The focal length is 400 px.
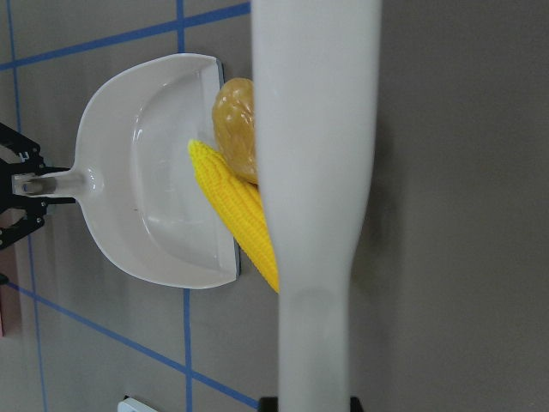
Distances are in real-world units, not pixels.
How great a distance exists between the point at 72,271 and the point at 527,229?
605mm

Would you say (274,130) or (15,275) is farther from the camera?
(15,275)

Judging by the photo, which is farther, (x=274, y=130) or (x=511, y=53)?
(x=511, y=53)

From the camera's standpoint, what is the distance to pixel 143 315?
520 mm

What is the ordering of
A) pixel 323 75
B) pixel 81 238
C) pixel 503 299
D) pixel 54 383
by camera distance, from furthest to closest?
pixel 54 383 → pixel 81 238 → pixel 503 299 → pixel 323 75

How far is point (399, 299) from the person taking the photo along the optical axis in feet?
1.03

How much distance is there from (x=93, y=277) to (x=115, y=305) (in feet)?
0.20

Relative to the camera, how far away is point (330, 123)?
12.4 centimetres

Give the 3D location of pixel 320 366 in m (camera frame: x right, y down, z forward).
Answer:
(0.015, 0.053, 0.130)

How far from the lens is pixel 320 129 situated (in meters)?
0.12

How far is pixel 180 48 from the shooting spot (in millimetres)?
417

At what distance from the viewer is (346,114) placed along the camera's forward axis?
12.5 centimetres

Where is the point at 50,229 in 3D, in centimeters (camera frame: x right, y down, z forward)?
(-36.3, 4.0, 63.8)

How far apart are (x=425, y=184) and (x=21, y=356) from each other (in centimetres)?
85.0

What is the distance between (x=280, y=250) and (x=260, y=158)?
3.2cm

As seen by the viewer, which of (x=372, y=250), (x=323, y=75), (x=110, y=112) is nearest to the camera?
(x=323, y=75)

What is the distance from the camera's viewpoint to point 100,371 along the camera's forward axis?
23.82 inches

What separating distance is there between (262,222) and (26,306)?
24.78 inches

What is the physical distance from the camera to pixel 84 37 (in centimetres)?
51.3

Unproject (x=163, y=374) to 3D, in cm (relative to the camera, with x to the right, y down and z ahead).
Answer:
(-14.5, 21.9, 51.2)

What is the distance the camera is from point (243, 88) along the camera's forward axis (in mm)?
326

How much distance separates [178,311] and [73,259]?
23.8 centimetres

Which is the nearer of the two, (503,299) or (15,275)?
(503,299)
